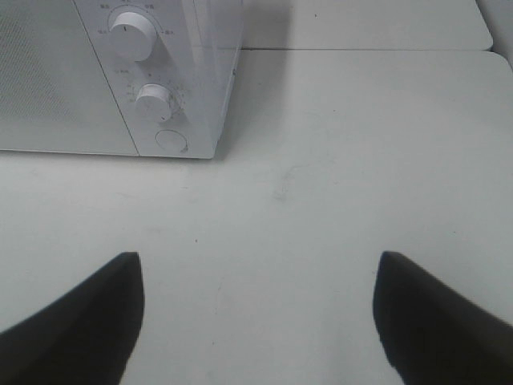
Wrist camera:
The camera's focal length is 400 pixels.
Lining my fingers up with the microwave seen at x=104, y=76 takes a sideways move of 5.7 inches left.
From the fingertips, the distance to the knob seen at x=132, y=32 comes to 11.1 inches.
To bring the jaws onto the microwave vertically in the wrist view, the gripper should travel 0.9 inches up.
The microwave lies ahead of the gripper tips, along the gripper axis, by 12.1 inches.
